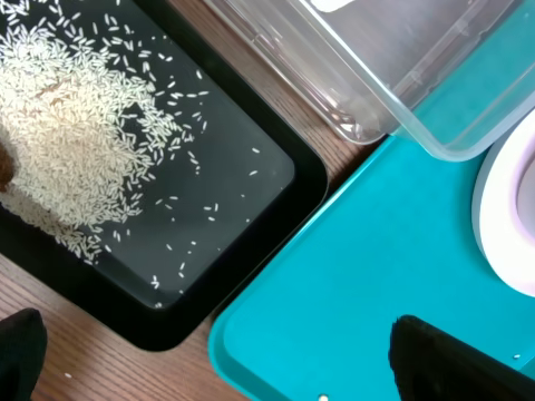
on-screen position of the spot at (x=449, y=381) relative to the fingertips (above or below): below
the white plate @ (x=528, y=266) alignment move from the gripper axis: 276 mm right and 121 mm down
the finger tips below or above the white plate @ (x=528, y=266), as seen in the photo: below
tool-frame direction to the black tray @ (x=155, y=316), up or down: down
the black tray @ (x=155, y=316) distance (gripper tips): 215 mm
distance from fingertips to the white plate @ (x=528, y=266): 357 mm
